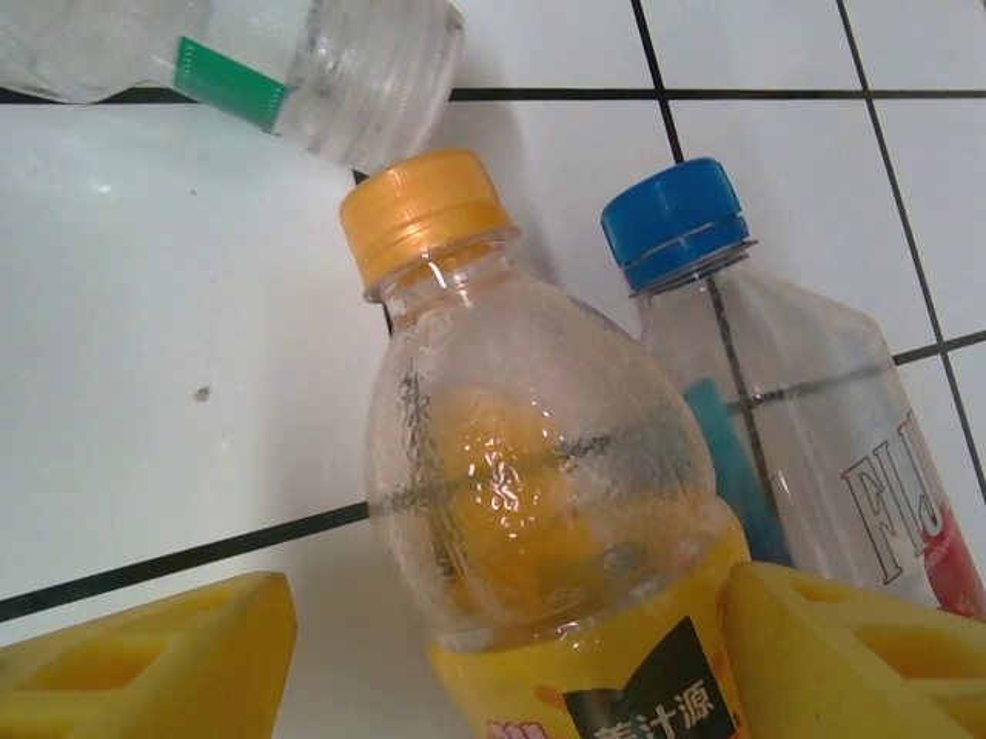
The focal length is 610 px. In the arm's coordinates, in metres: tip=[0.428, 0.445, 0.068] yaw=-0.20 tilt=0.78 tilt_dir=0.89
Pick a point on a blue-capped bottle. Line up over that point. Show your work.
Blue-capped bottle: pixel (786, 376)
Going straight down, the gripper lands at: (506, 600)
Gap right in the picture ~ 0.066 m
Gap up in the picture ~ 0.040 m
Picture right, in the arm's axes = (cos(yaw), sin(yaw)) = (cos(-0.20), sin(-0.20)) = (0.980, -0.199)
Picture up, in the arm's axes = (-sin(yaw), cos(yaw)) = (0.199, 0.980)
Move = gap right * picture right + gap up * picture up = 0.066 * (0.980, -0.199) + 0.040 * (0.199, 0.980) = (0.073, 0.026) m
Target = tip + move = (0.428, 0.445) + (0.073, 0.026) = (0.501, 0.471) m
Distance to move = sqrt(0.073**2 + 0.026**2) = 0.077 m
Lined up before the move (within 0.02 m)? 0.077 >= 0.02, so no
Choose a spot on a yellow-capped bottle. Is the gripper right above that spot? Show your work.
Yellow-capped bottle: pixel (563, 542)
Going straight down, the gripper lands at: (506, 600)
Gap right in the picture ~ 0.004 m
Gap up in the picture ~ 0.009 m
Picture right, in the arm's axes = (cos(yaw), sin(yaw)) = (cos(-0.20), sin(-0.20)) = (0.980, -0.199)
Picture up, in the arm's axes = (-sin(yaw), cos(yaw)) = (0.199, 0.980)
Move = gap right * picture right + gap up * picture up = 0.004 * (0.980, -0.199) + 0.009 * (0.199, 0.980) = (0.006, 0.008) m
Target = tip + move = (0.428, 0.445) + (0.006, 0.008) = (0.434, 0.453) m
Distance to move = sqrt(0.006**2 + 0.008**2) = 0.010 m
Lined up (within 0.02 m)? 0.010 < 0.02, so yes
